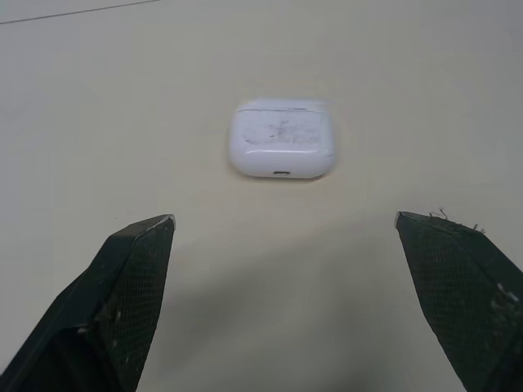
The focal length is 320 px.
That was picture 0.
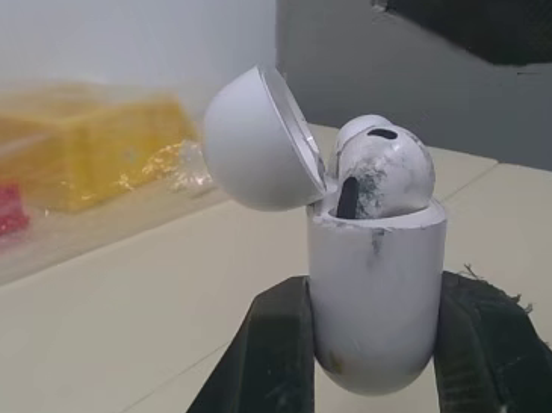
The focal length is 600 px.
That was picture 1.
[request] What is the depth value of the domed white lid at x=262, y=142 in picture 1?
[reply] 3.1 inches
